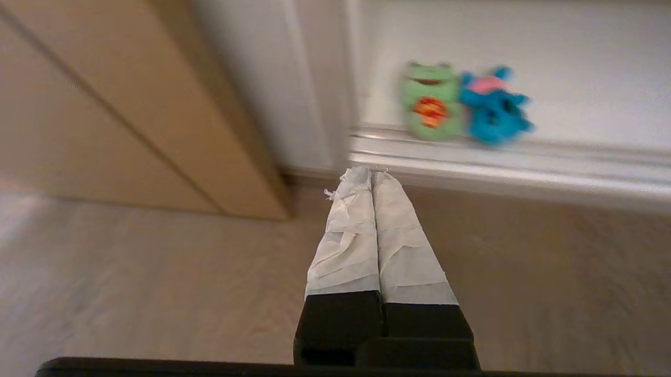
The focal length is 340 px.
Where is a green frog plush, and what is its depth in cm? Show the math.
Position in the image: (432, 106)
Opposite edges: (426, 65), (438, 140)
Size in pixels = sqrt((438 - 426)^2 + (140 - 65)^2) = 76 px
Actual size: about 16.6 cm
Depth = focal length * actual size / size in pixels = 340 * 16.6 / 76 = 74.3 cm
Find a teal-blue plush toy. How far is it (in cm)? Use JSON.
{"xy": [499, 122], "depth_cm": 65.8}
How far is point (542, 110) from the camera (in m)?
0.757
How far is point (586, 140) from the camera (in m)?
0.719
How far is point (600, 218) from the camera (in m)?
0.726
